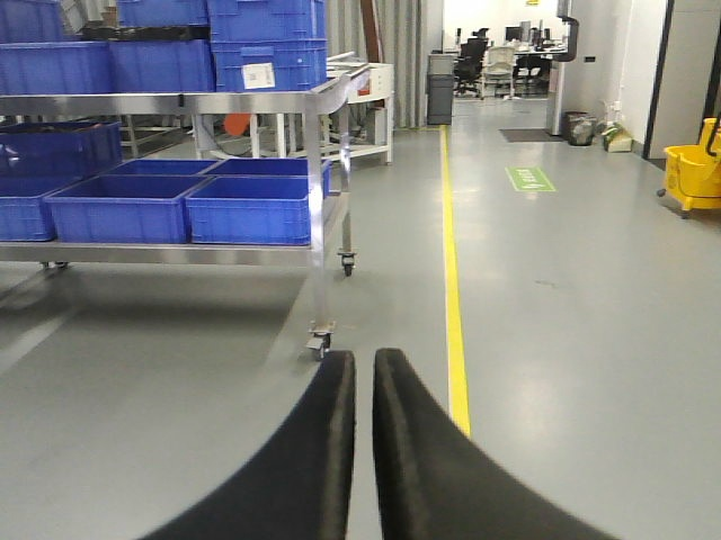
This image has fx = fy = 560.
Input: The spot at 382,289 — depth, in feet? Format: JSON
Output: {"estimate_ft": 8.0}
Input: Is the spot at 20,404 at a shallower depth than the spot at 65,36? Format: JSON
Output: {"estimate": true}
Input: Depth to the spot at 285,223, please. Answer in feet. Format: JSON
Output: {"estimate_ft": 6.1}
